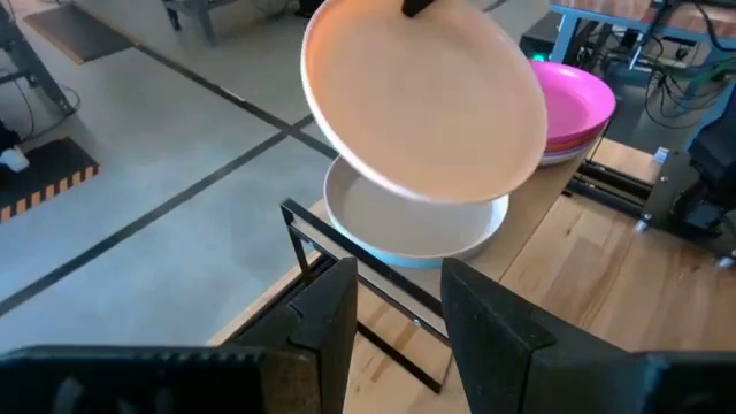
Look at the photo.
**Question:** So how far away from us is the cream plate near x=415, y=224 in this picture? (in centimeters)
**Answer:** Close to 37.9 cm.

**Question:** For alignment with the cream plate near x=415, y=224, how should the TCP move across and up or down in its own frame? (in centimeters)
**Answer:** It's 3.5 cm right and 8.8 cm down in the gripper's frame.

